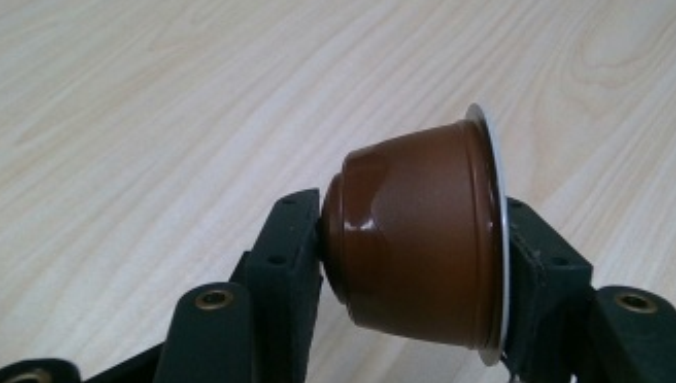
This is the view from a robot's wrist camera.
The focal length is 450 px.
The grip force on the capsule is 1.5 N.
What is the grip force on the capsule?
The grip force on the capsule is 1.5 N.

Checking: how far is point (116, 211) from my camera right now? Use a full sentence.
The distance from the camera to point (116, 211) is 18.4 cm.

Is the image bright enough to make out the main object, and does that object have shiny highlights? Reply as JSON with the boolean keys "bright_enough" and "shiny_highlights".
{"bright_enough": true, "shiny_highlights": true}

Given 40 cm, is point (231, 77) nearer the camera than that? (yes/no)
Yes

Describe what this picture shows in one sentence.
A black two-fingered gripper holds a brown coffee capsule with a silvery rim on its side above a pale wood-grain surface.

